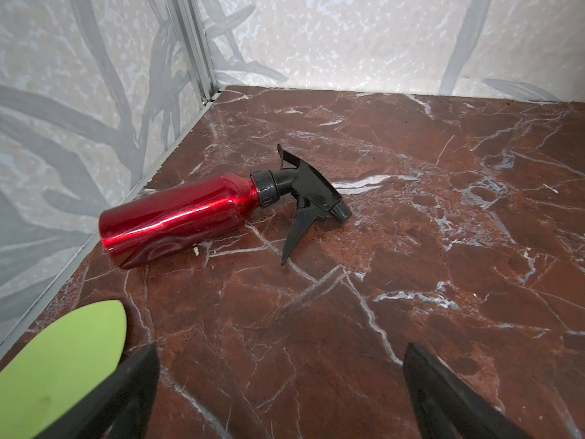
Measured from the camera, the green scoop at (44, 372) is 15.2 centimeters away.
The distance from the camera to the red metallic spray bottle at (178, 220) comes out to 18.6 centimeters.
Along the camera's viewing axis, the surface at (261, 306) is 18.0 centimeters out.
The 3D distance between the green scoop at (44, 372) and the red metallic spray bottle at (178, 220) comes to 12.2 centimeters.
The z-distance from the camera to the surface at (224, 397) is 14.7 centimeters.
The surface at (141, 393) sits 8.1 centimeters from the camera.
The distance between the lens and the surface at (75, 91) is 25.0 centimeters.
